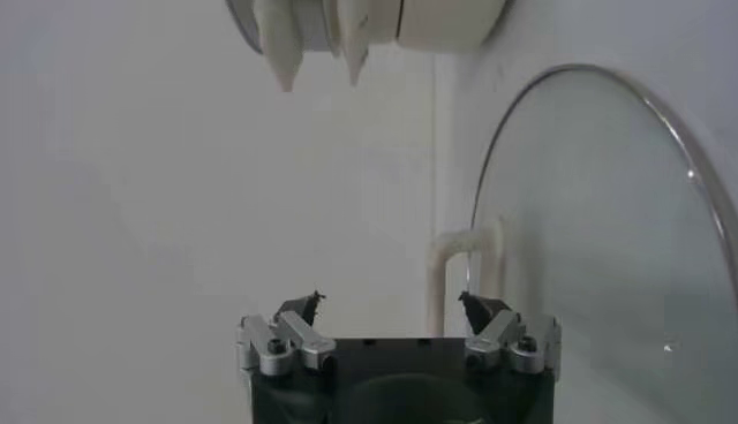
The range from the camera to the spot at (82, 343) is 0.578m.
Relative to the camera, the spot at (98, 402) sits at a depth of 0.575m.
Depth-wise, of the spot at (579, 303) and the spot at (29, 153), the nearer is the spot at (579, 303).
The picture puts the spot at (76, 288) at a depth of 0.584m.
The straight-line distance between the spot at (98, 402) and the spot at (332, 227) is 0.445m.
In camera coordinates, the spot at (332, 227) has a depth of 0.631m.
